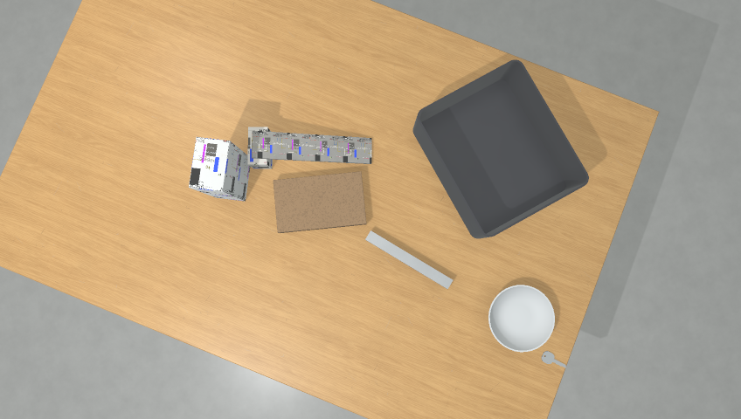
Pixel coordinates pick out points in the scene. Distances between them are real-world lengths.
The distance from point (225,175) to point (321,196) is 8.9 inches.
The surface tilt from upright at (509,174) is 90°.
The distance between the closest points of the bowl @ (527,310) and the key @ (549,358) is 1.4 inches.
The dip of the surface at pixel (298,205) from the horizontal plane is 0°.
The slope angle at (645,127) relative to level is 0°.
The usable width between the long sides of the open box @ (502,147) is 9.3 inches.
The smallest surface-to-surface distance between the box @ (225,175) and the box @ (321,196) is 2.3 inches.
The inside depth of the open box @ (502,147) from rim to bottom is 4.5 inches.
